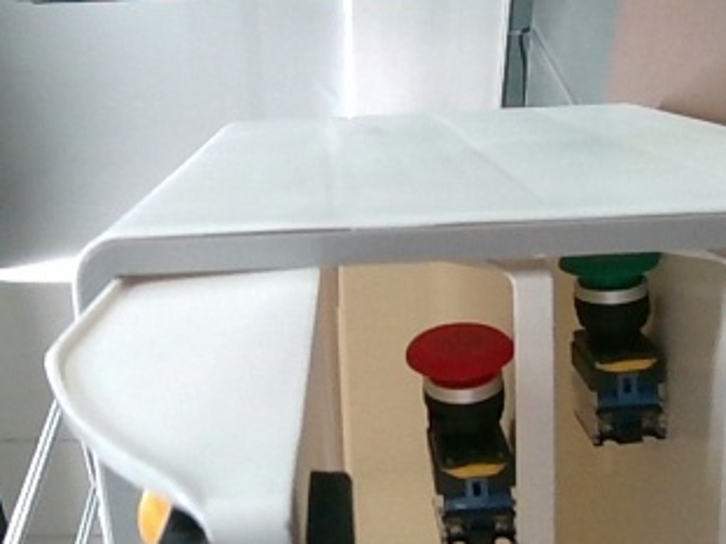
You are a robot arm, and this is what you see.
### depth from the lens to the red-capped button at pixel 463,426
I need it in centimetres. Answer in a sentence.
Relative to the camera, the red-capped button at pixel 463,426 sits at a depth of 32.6 cm.

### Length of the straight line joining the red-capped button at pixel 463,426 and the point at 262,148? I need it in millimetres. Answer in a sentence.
The direct distance between the red-capped button at pixel 463,426 and the point at 262,148 works out to 184 mm.

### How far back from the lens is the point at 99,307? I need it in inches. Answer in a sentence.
From the viewpoint of this photo, the point at 99,307 is 9.2 in away.

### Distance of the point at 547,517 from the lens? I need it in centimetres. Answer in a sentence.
From where the picture was taken, the point at 547,517 is about 29.8 cm away.

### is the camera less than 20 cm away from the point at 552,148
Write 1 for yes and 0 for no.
0

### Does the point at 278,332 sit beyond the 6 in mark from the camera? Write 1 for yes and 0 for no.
1

